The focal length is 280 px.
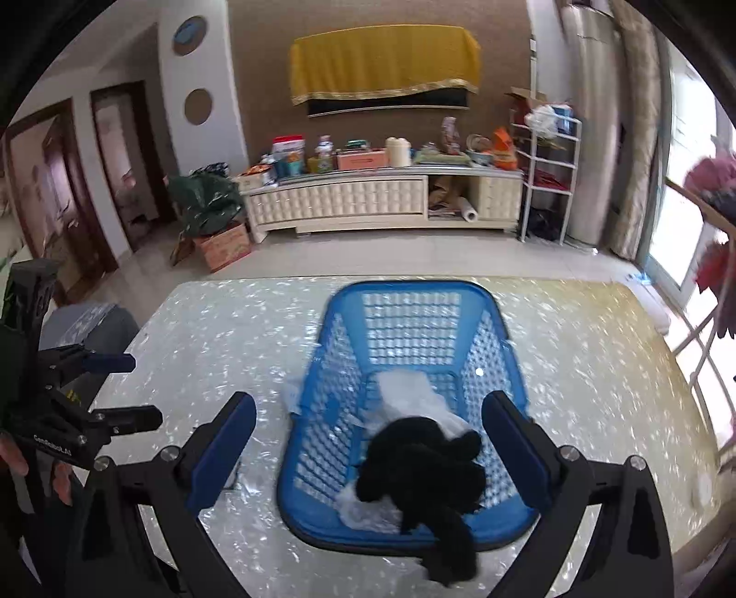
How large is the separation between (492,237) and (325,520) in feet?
5.604

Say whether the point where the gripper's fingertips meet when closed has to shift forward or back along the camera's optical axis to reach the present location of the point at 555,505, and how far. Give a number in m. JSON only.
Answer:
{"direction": "back", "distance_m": 0.085}

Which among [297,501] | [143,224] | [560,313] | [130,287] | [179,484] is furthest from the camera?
[143,224]

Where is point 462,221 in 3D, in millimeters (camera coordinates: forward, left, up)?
(1566, -549, 551)

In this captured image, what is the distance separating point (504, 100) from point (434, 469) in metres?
1.968

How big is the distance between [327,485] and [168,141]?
364.6 cm

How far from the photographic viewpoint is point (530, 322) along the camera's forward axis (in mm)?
426

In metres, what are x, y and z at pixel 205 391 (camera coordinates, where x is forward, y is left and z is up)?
(0.376, 0.259, -0.122)

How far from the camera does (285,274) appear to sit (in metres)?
1.431

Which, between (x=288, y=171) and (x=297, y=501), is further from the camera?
(x=288, y=171)

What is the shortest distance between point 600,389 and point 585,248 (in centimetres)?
162.3

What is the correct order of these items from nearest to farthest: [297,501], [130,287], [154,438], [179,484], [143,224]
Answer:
[179,484] → [297,501] → [154,438] → [130,287] → [143,224]

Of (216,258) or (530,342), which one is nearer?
(530,342)

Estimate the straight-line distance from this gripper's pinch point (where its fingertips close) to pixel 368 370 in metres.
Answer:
0.252

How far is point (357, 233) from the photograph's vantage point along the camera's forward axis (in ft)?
5.585

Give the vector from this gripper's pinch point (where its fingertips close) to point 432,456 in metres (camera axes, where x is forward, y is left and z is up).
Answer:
(0.033, -0.039, -0.056)

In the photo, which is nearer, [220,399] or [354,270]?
[220,399]

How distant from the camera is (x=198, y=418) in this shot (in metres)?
0.337

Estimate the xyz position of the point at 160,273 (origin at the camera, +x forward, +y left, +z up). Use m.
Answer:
(1.720, 1.619, 0.309)

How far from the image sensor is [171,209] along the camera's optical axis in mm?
2682

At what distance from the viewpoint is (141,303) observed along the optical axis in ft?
4.739

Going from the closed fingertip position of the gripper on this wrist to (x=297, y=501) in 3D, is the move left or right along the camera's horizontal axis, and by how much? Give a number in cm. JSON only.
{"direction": "left", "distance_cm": 5.0}

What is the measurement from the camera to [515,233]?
1.570 metres

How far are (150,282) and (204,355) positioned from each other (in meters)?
1.843

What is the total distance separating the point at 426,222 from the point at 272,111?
1306 millimetres

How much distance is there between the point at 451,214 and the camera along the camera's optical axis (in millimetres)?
1600

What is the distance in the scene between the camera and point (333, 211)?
160.9 cm
